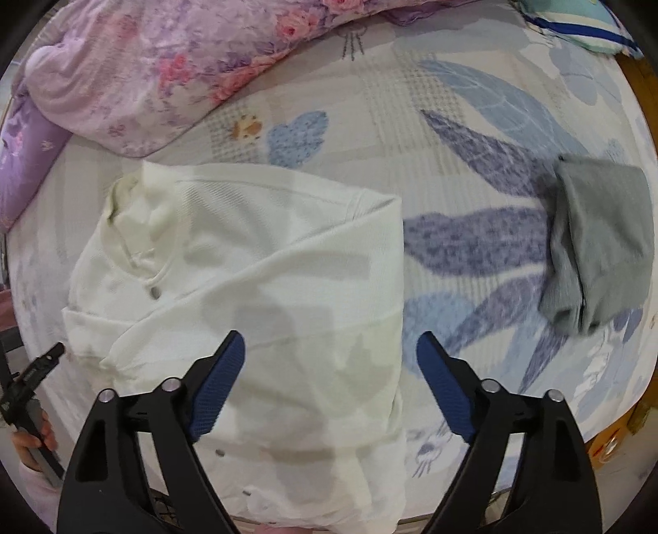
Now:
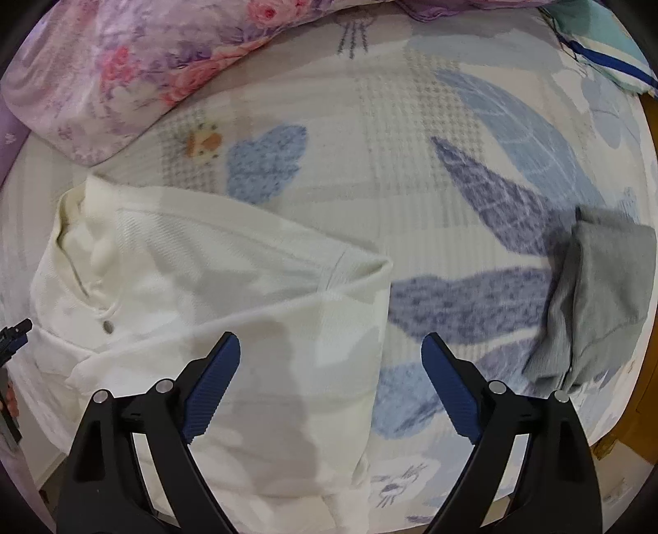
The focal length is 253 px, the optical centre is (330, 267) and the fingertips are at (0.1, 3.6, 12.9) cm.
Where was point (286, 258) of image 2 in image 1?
[317, 202]
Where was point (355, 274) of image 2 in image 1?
[373, 207]
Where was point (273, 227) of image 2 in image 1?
[306, 181]
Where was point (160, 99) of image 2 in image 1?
[209, 97]
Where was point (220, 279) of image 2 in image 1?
[263, 226]
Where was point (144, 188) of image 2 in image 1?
[197, 166]
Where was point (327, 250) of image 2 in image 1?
[350, 194]
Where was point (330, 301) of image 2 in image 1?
[354, 231]
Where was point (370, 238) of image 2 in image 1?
[382, 186]
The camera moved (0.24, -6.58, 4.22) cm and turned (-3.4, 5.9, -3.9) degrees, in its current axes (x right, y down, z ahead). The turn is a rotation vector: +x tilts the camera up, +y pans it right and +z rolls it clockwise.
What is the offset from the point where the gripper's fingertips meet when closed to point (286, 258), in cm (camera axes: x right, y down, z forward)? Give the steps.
In image 1: (317, 202)
Lens distortion: small
With the camera's turn undone = (317, 202) rotated by (3.4, -5.9, 3.9) degrees = (295, 183)
Disparity in y = 183 - 258 = -75 px
Pixels from centre = 183 - 267 = -84 px
Depth = (focal length × move down - pixels from centre × move ahead) / disparity = (253 × (-6.58) - (-84) × 4.22) / (-75) = (-1664.74 - (-354.48)) / (-75) = -1310.26 / (-75) = 17.5 cm
Right of the camera = (x - centre x) × depth / focal length = (286 - 330) × 17.5 / 253 = -3.0 cm
Down from the camera = (y - centre y) × depth / focal length = (258 - 267) × 17.5 / 253 = -0.6 cm
Offset = (right, down, depth) - fingertips = (-3.0, -0.6, 17.5) - (0.1, 3.6, 12.9) = (-3.1, -4.2, 4.6) cm
Between the fingers? no
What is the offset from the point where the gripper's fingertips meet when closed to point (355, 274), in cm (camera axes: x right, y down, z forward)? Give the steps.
In image 1: (373, 207)
Lens distortion: small
With the camera's turn undone = (373, 207) rotated by (3.4, -5.9, 3.9) degrees = (352, 194)
Disparity in y = 194 - 274 = -80 px
Pixels from centre = 194 - 267 = -73 px
Depth = (focal length × move down - pixels from centre × move ahead) / disparity = (253 × (-6.58) - (-73) × 4.22) / (-80) = (-1664.74 - (-308.06)) / (-80) = -1356.68 / (-80) = 17.0 cm
Right of the camera = (x - centre x) × depth / focal length = (355 - 330) × 17.0 / 253 = 1.7 cm
Down from the camera = (y - centre y) × depth / focal length = (274 - 267) × 17.0 / 253 = 0.5 cm
Offset = (right, down, depth) - fingertips = (1.7, 0.5, 17.0) - (0.1, 3.6, 12.9) = (1.6, -3.1, 4.1) cm
Between the fingers? no
